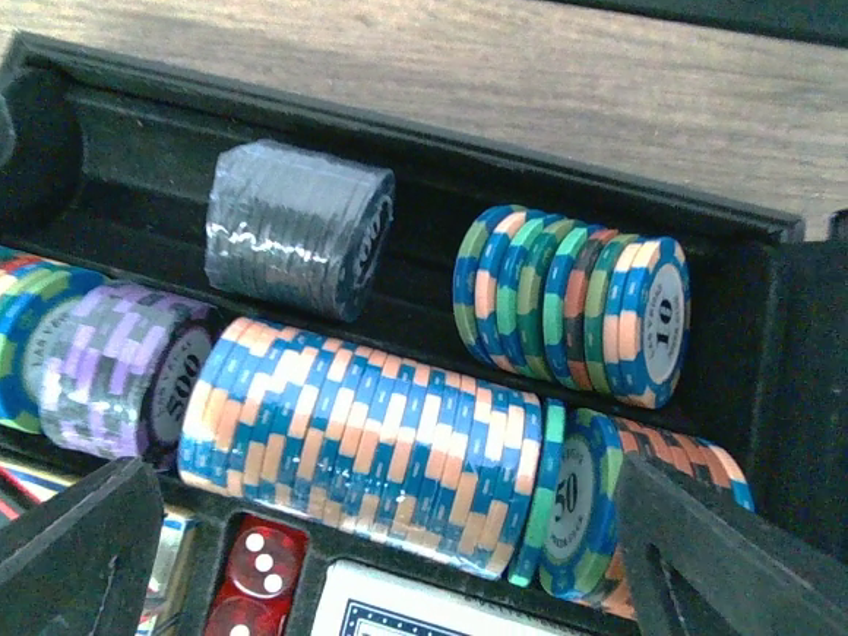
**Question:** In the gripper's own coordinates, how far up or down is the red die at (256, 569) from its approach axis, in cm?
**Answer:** down 4.1 cm

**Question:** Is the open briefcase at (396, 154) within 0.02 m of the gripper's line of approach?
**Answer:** no

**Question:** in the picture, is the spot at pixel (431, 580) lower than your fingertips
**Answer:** yes

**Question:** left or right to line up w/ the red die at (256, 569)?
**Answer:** left

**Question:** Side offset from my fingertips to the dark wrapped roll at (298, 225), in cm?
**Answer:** left 1.9 cm

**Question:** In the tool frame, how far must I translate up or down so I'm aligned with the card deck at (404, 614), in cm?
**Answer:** down 4.2 cm

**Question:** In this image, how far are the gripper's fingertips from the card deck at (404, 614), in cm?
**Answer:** 4.3 cm

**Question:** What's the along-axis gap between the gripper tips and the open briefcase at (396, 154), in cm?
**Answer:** 7.3 cm

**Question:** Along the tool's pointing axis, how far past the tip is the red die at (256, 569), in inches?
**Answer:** 0.6 in

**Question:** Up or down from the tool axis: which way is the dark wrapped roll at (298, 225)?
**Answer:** up

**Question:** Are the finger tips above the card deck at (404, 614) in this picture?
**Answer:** yes

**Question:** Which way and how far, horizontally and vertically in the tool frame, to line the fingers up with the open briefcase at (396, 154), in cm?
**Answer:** right 0.2 cm / up 4.0 cm

